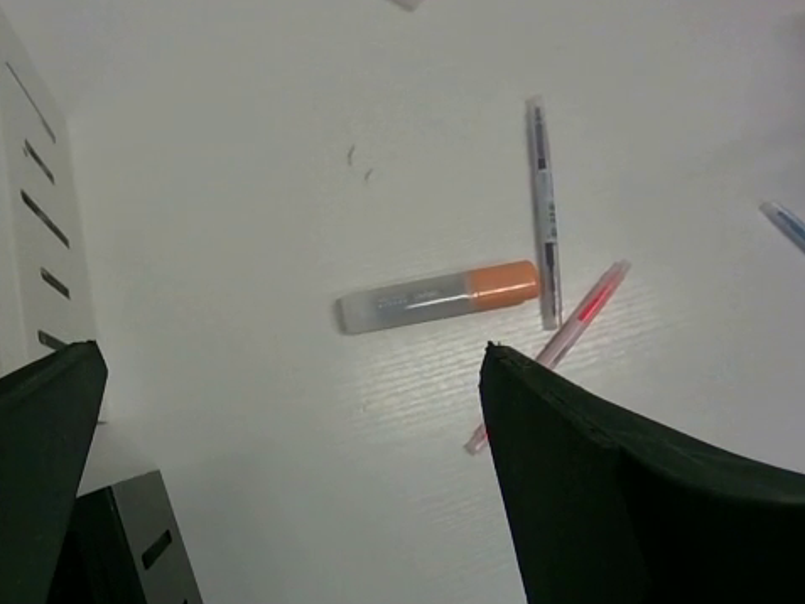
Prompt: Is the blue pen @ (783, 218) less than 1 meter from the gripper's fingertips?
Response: Yes.

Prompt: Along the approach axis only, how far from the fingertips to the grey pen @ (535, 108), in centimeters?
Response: For the fingertips to be even with the grey pen @ (535, 108), the arm must advance 28.0 centimeters.

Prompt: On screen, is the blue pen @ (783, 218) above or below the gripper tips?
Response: The blue pen @ (783, 218) appears above the gripper tips in the image.

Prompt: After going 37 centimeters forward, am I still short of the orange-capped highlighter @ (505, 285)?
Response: No.

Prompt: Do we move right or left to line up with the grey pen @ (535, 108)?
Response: Measured against the claw, the grey pen @ (535, 108) lies right.

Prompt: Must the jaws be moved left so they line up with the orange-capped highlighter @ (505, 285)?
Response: No.

